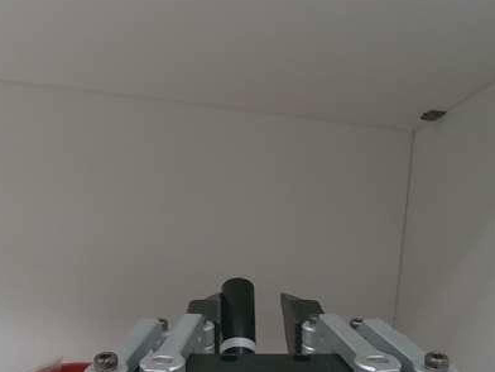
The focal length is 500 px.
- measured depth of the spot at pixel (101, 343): 0.38 m.
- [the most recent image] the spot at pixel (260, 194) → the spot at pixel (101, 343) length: 0.17 m.
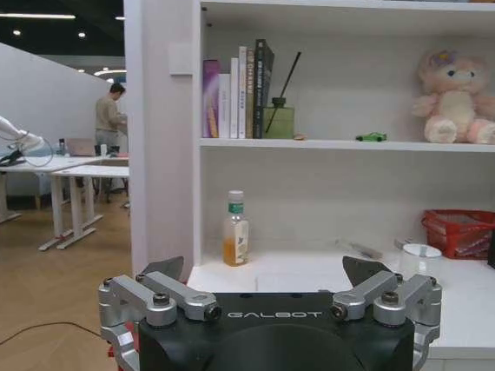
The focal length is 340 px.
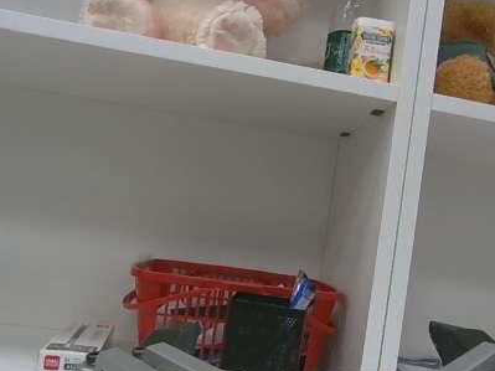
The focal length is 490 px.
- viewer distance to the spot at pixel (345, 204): 0.64 m.
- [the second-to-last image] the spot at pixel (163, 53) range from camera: 1.07 m.
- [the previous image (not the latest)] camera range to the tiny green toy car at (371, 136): 0.94 m.
